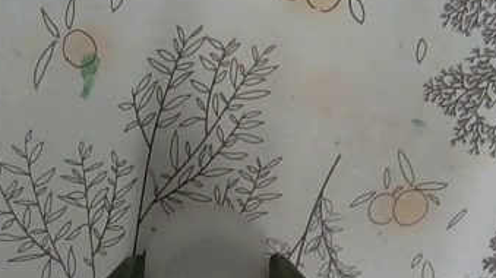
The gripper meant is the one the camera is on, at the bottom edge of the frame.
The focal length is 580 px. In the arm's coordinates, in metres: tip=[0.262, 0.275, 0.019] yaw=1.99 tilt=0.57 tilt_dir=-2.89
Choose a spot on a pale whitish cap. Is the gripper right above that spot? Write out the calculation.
Pale whitish cap: pixel (207, 255)
Going straight down, the gripper lands at: (207, 268)
Offset right in the picture ≈ 0.000 m
Offset up in the picture ≈ 0.004 m
Picture right, in the arm's axes = (cos(yaw), sin(yaw)) = (cos(1.99), sin(1.99)) = (-0.407, 0.913)
Picture up, in the arm's axes = (-sin(yaw), cos(yaw)) = (-0.913, -0.407)
Move = offset right × picture right + offset up × picture up = 0.000 × (-0.407, 0.913) + 0.004 × (-0.913, -0.407) = (-0.004, -0.002) m
Goal = tip + move = (0.262, 0.275) + (-0.004, -0.002) = (0.258, 0.273) m
Length of the move = √((-0.004)² + (-0.002)²) = 0.004 m
Lined up (within 0.02 m)? 0.004 < 0.02, so yes
